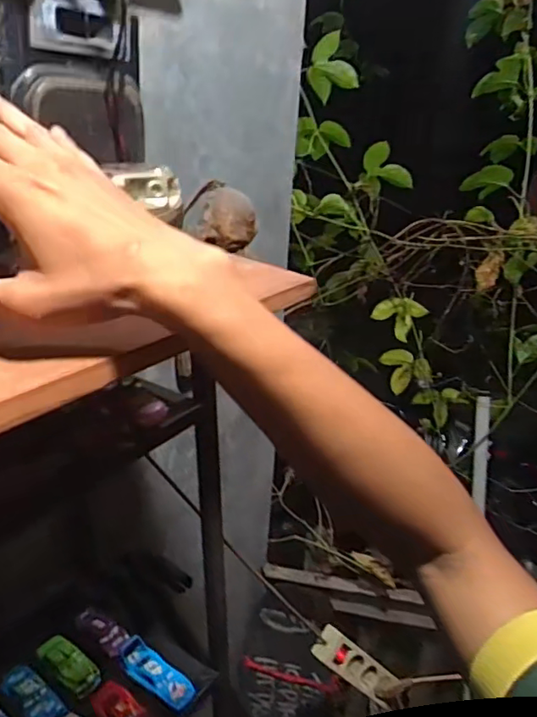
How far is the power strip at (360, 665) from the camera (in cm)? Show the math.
Edge pixels: (321, 632), (393, 690)
Physical size ~ 16.2 cm
Size in pixels = sqrt((393 - 321)**2 + (690 - 632)**2) = 92 px
Focal length ~ 570 px
Depth = focal length * physical size / size in pixels = 570 * 16.2 / 92 = 100.4 cm
